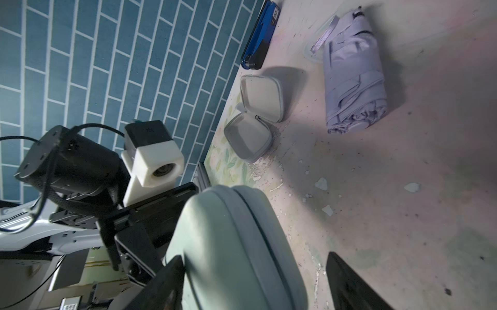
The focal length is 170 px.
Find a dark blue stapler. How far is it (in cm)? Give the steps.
Location: (260, 40)
Edges: (251, 32), (271, 39)
Apparent size = √((271 - 251)² + (39 - 32)²) = 21 px
Real size ≈ 5.8 cm
Depth = focal length · real size / apparent size = 170 · 5.8 / 21 = 47.0 cm
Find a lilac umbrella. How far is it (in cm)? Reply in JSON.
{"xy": [352, 80], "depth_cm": 20.5}
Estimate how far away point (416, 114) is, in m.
0.183
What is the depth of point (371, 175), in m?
0.205
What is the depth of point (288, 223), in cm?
29.1
